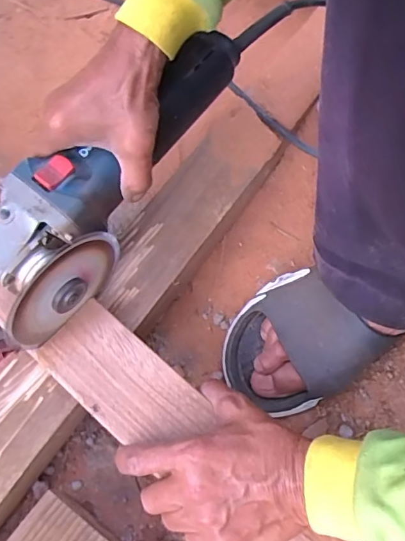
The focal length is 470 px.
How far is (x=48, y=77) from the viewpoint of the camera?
0.56 m

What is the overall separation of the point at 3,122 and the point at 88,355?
0.30 m

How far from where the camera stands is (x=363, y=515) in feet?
0.83

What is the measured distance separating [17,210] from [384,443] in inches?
11.01

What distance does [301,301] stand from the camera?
0.41m

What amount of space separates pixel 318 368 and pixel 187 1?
0.929ft

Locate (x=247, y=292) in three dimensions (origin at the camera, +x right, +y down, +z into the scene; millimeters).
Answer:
(44, 21, 460)

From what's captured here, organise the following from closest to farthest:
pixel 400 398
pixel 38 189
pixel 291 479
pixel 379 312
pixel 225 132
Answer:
1. pixel 291 479
2. pixel 38 189
3. pixel 379 312
4. pixel 400 398
5. pixel 225 132

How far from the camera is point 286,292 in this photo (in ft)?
1.38

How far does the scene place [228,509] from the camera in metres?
0.30

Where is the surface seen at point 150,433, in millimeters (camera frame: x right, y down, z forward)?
(-38, 120, 343)

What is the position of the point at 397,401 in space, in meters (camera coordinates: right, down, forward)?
(0.173, 0.116, 0.420)

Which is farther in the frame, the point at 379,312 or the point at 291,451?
the point at 379,312

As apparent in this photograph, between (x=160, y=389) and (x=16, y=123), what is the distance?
0.35 m

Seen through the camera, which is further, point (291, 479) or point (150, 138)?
point (150, 138)

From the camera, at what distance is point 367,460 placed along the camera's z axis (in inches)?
10.43

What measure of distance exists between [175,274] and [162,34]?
186 millimetres

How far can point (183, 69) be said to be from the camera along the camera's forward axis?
1.196ft

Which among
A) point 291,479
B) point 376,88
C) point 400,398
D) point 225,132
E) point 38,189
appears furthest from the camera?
point 225,132

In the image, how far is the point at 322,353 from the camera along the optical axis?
38.6 centimetres

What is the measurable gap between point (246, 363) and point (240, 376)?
13 millimetres

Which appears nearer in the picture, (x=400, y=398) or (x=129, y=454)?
(x=129, y=454)

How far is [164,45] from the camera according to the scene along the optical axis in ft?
1.04
